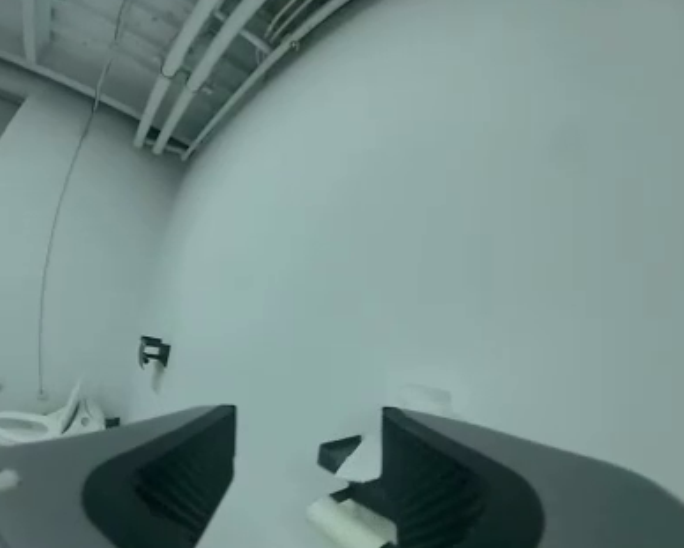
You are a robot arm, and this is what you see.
**Question:** Say which is more distant from the camera: the spot at pixel column 314, row 497 or the spot at pixel column 441, row 60. Answer in JSON.
**Answer:** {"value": "spot at pixel column 441, row 60"}

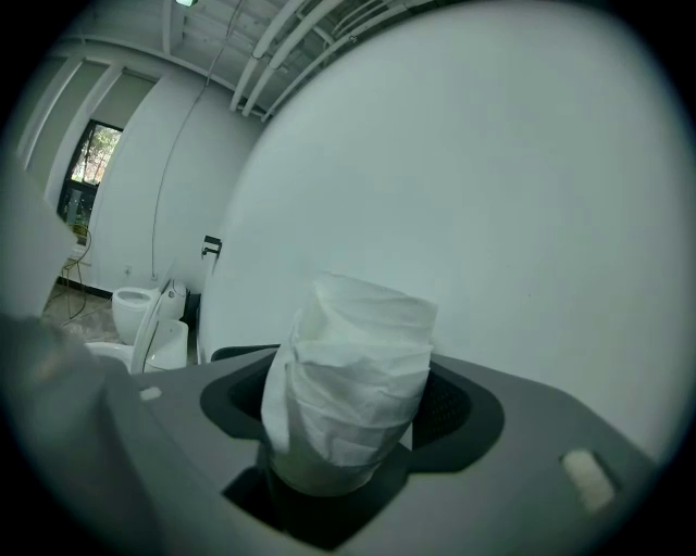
**Question:** Say which is more distant from the camera: the spot at pixel column 454, row 210 or the spot at pixel column 430, row 139. Answer in JSON.
**Answer:** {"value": "spot at pixel column 430, row 139"}

